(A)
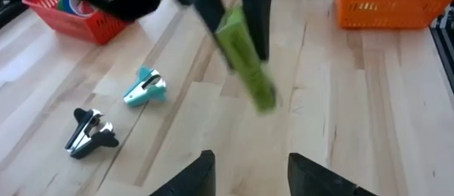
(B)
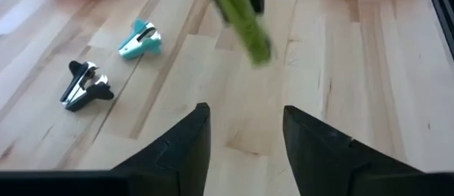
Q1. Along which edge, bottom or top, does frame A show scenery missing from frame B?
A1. Top

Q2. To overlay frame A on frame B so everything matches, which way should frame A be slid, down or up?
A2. Up

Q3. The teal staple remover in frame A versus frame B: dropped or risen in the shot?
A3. Dropped

